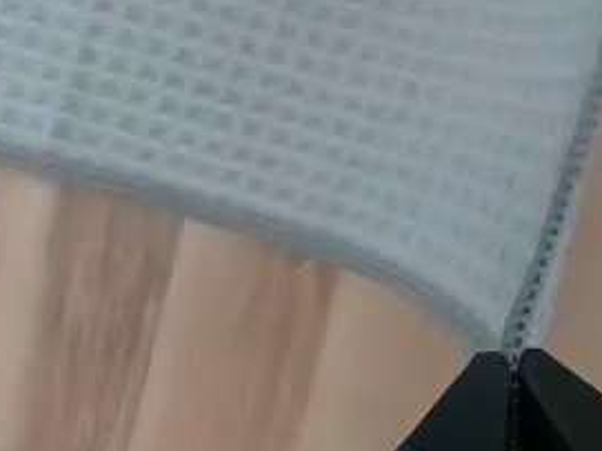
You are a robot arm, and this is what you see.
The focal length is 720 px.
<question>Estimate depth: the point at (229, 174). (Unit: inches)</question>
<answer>7.7 inches.</answer>
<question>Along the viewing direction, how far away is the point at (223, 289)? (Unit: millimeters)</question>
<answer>199 millimeters.</answer>
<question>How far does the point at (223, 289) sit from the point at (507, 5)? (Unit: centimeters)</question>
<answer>I'd say 10.6 centimeters.</answer>
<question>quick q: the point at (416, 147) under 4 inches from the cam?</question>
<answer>no</answer>
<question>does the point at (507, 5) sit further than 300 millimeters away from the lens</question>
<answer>no</answer>
